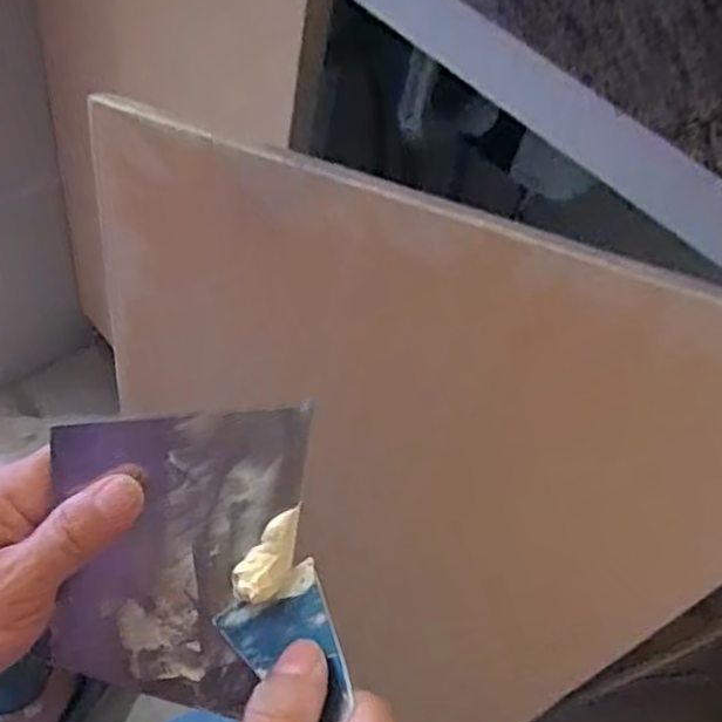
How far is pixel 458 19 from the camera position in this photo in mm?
490

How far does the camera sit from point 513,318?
394mm

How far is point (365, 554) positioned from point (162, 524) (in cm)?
24.4

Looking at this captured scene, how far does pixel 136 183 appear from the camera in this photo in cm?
40.2

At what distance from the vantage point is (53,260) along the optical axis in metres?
1.001

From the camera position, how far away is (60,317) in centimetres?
103.4

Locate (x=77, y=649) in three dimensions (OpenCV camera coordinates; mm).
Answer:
(-120, 123, 310)

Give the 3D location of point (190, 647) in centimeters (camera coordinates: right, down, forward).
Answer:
(-7.0, 12.0, 31.4)

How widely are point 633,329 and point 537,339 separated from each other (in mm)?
39

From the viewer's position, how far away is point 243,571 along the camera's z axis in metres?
0.300

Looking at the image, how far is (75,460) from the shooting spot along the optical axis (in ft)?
0.952

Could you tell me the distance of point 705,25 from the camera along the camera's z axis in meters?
0.352

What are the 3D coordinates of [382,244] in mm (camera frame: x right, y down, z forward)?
(5, -46, 381)

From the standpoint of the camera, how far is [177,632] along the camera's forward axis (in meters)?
0.312
